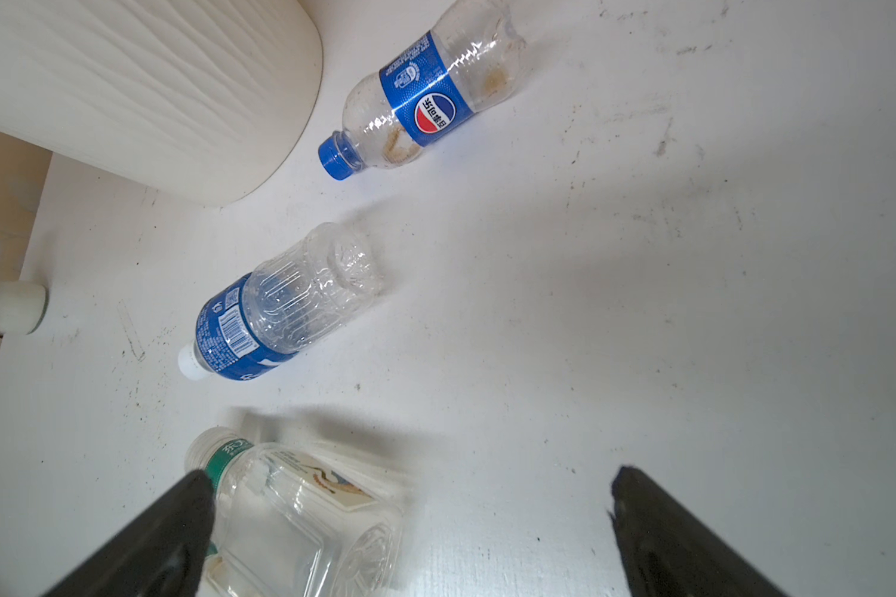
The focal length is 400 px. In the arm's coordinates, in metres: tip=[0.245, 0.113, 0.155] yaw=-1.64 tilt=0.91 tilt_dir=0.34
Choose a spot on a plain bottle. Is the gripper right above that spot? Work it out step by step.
Plain bottle: pixel (457, 71)
Going straight down, the gripper lands at: (532, 450)
Gap right in the picture ≈ -0.013 m
Gap up in the picture ≈ 0.200 m
Picture right, in the arm's axes = (cos(yaw), sin(yaw)) = (cos(-1.64), sin(-1.64)) = (-0.069, -0.998)
Picture up, in the arm's axes = (-sin(yaw), cos(yaw)) = (0.998, -0.069)
Move = gap right × picture right + gap up × picture up = -0.013 × (-0.069, -0.998) + 0.200 × (0.998, -0.069) = (0.200, -0.001) m
Target = tip + move = (0.245, 0.113) + (0.200, -0.001) = (0.445, 0.112) m
Distance to move = √(0.200² + (-0.001)²) = 0.200 m
Lined up (within 0.02 m)? 0.200 ≥ 0.02, so no
